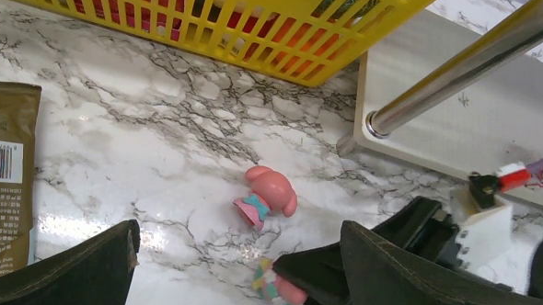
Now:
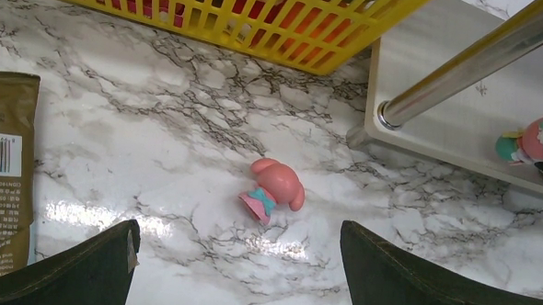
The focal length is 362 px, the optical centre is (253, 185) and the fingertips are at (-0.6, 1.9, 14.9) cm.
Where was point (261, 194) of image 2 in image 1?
[255, 200]
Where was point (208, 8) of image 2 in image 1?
[204, 23]
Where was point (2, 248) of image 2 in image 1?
[2, 253]
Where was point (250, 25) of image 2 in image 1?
[244, 39]
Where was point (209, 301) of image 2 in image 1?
out of view
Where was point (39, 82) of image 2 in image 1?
[40, 92]
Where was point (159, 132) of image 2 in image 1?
[156, 141]
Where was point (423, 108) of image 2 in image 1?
[409, 118]
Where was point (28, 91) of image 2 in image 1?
[30, 101]
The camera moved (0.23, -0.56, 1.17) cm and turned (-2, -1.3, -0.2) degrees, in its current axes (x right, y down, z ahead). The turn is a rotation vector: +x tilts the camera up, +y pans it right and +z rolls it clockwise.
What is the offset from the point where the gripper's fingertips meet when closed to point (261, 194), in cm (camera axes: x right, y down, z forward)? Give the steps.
Match in image 1: (255, 200)
Lens distortion: small
Without the rotation = (255, 200) rotated by (2, 1.3, 0.2) degrees = (263, 187)
Parallax in y = 187 - 194 = -7 px, too small to triangulate
Estimated depth ≈ 32.7 cm
Right of the camera = (x - centre x) * depth / focal length = (261 - 253) * 32.7 / 362 = 0.7 cm
Down from the camera = (y - centre y) * depth / focal length = (194 - 185) * 32.7 / 362 = 0.8 cm
From the fingertips = (right, down, depth) - fingertips = (0.7, 0.8, 32.7) - (-0.6, 1.9, 14.9) = (1.3, -1.1, 17.8) cm
Between the fingers? no
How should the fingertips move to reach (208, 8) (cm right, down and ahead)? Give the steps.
Match in image 1: (204, 23)
Lens distortion: small
Without the rotation = (204, 23) rotated by (2, 1.3, 0.2) degrees = (212, 8)
Parallax in x = 212 - 208 = 4 px, too small to triangulate
Estimated depth ≈ 31.2 cm
Right of the camera = (x - centre x) * depth / focal length = (208 - 253) * 31.2 / 362 = -3.9 cm
Down from the camera = (y - centre y) * depth / focal length = (8 - 185) * 31.2 / 362 = -15.3 cm
From the fingertips = (right, down, depth) - fingertips = (-3.9, -15.3, 31.2) - (-0.6, 1.9, 14.9) = (-3.3, -17.2, 16.3) cm
Between the fingers? no
